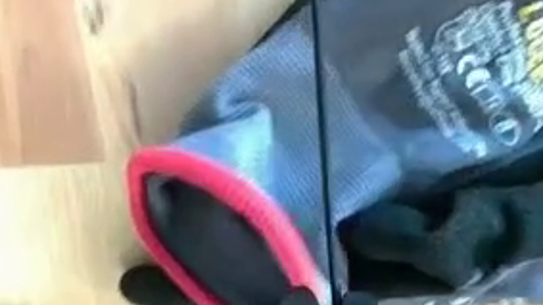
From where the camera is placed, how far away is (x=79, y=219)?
0.208m

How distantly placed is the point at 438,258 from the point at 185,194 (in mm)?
72

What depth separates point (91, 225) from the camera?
210 mm

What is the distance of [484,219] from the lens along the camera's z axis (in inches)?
6.00

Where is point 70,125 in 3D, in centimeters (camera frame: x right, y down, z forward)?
(-6.2, -0.8, 19.3)

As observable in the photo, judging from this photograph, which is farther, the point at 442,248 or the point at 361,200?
the point at 361,200

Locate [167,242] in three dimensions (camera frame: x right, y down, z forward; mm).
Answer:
(-31, 27, 183)

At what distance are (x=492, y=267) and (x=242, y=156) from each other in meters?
0.069

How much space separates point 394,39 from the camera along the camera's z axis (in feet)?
0.569

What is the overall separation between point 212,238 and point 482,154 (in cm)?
8.1

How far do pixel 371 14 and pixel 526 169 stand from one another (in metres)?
0.066

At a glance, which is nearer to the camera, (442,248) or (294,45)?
(442,248)

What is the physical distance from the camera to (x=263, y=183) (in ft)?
0.541

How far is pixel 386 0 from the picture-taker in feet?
0.549

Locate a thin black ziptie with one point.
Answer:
(321, 93)

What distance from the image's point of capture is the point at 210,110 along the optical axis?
17.4 centimetres

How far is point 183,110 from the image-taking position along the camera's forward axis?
0.193 m
